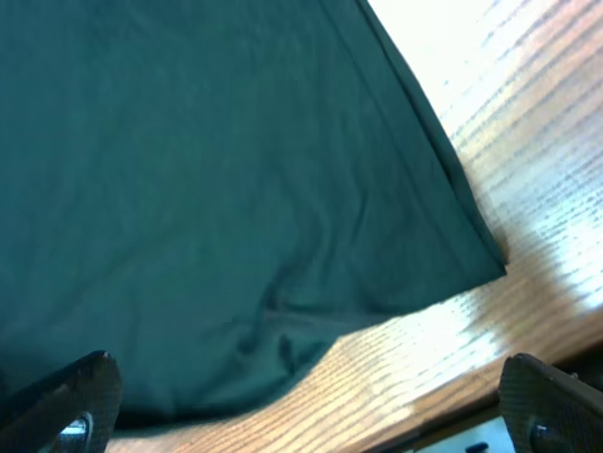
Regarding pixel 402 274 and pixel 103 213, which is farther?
pixel 103 213

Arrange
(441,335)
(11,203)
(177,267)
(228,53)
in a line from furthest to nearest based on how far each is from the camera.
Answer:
1. (11,203)
2. (177,267)
3. (441,335)
4. (228,53)

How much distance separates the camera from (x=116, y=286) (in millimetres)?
347

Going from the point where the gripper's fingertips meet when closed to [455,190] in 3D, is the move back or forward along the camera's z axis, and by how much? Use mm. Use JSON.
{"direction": "forward", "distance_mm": 139}

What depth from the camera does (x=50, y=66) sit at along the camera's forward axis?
29.1cm

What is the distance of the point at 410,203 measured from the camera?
0.802 ft

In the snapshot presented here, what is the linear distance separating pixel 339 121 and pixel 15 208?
0.29 meters

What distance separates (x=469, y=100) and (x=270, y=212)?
0.14 meters

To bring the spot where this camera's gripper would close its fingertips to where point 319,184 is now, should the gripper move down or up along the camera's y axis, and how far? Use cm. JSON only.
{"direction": "up", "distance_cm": 6.1}

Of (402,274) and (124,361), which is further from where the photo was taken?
(124,361)

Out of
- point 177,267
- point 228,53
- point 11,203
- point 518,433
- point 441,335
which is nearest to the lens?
point 518,433

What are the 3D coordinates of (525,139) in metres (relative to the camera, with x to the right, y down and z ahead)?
(0.121, -0.047, 0.215)

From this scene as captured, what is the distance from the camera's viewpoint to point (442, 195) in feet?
0.78

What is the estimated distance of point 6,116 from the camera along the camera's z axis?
319 mm

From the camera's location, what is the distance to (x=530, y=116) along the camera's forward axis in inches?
8.30

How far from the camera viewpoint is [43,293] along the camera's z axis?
380 mm

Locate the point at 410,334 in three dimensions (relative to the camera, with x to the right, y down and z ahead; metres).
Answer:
(0.075, 0.073, 0.277)

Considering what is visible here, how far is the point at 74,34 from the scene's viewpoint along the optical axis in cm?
27.7

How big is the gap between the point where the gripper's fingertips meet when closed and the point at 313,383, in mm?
241

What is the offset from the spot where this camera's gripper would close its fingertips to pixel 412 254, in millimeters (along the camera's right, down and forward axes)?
(68, -17, 160)

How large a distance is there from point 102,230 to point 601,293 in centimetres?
35.0

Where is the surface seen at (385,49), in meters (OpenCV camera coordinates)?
(0.046, -0.096, 0.220)

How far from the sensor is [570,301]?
0.777 ft

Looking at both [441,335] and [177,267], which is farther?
[177,267]

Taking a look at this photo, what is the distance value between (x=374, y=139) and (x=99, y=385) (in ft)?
0.63

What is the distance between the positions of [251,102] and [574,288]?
22.3 cm

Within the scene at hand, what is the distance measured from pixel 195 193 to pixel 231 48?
10.1cm
